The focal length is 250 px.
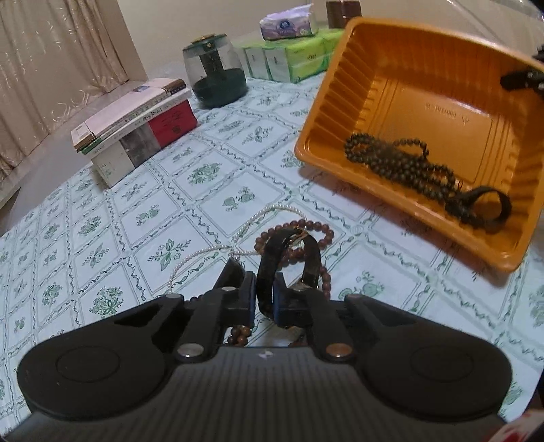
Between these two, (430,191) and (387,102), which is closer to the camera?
(430,191)

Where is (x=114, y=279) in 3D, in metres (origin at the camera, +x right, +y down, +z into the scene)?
(-0.176, 0.075, 0.251)

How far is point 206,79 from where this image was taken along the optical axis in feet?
1.574

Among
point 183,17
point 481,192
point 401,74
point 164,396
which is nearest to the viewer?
point 164,396

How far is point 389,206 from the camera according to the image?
23.9 cm

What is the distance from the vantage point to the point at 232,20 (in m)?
1.127

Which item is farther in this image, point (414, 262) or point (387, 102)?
point (387, 102)

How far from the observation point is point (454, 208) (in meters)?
0.187

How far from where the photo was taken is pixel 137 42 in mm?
910

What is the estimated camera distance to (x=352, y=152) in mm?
293

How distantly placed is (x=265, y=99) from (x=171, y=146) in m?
0.203

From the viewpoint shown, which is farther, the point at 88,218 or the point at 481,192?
the point at 88,218

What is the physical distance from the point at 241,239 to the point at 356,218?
4.63 inches

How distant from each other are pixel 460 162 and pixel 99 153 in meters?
0.528

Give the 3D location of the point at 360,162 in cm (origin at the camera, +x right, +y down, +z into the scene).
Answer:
(11.2, -6.3, 28.2)

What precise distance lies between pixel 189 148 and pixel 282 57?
0.988 feet

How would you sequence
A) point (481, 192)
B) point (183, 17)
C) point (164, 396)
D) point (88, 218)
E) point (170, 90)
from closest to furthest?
point (164, 396) < point (481, 192) < point (88, 218) < point (170, 90) < point (183, 17)

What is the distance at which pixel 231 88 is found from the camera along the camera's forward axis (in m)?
0.497

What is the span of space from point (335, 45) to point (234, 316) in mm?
670

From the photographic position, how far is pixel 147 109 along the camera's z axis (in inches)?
15.46

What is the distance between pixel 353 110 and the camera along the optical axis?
292mm

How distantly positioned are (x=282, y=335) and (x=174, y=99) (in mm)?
421

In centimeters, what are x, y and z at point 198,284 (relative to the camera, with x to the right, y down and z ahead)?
(-6.3, 6.5, 22.7)
